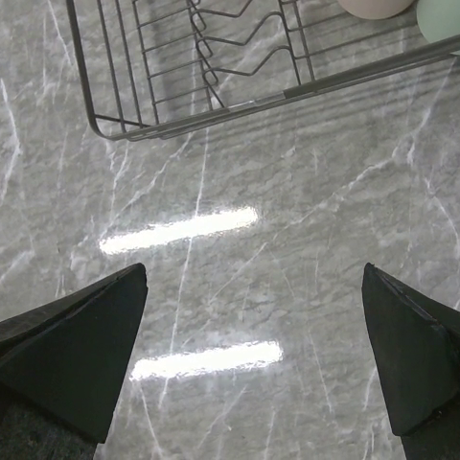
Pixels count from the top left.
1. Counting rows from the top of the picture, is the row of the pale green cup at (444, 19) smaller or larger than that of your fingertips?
smaller
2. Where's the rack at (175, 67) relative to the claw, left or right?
left
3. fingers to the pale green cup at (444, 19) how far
around 0.302 m
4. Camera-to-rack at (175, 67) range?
around 0.427 m
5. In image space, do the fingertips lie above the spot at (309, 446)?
yes
